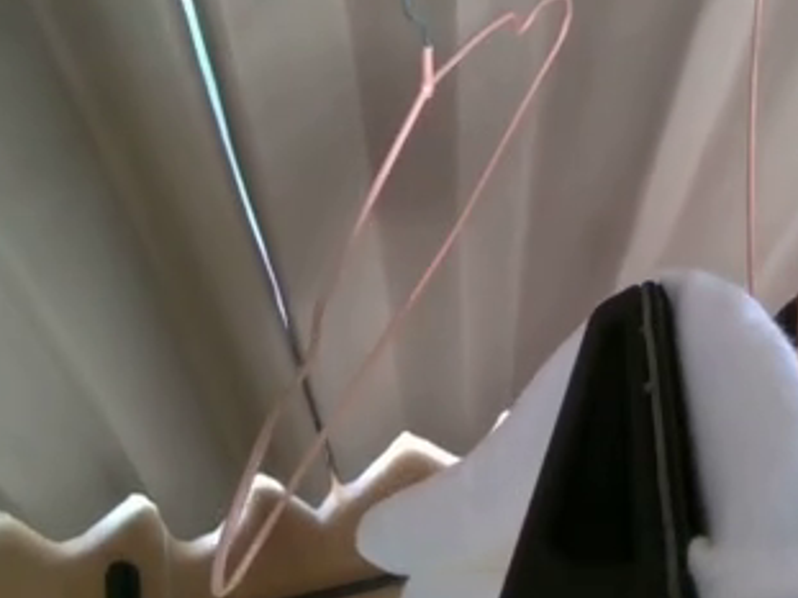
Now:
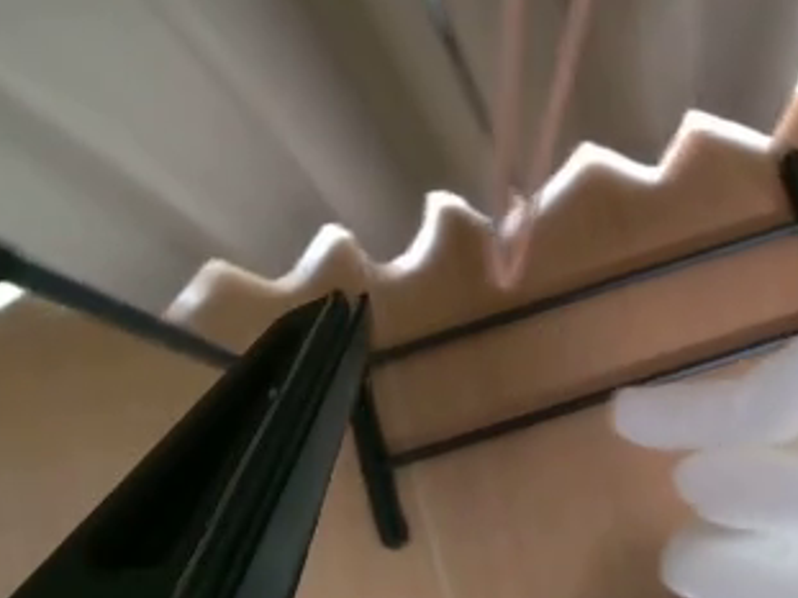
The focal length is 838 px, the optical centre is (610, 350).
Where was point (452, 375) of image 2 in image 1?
out of view
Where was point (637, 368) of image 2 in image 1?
out of view
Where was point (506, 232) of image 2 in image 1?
[322, 518]
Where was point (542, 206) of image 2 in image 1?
[358, 492]
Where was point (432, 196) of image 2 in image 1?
[249, 477]
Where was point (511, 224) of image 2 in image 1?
[327, 510]
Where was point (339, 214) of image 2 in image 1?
[145, 484]
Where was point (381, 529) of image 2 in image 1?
out of view
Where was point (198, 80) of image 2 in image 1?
[39, 359]
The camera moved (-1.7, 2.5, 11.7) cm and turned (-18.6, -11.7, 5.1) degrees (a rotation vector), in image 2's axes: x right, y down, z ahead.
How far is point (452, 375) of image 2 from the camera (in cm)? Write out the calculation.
Same point in image 1: out of view, so can't triangulate
Depth by eye ~ 123.9 cm
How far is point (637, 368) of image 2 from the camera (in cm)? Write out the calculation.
Same point in image 1: out of view, so can't triangulate
Depth by eye ~ 122.4 cm
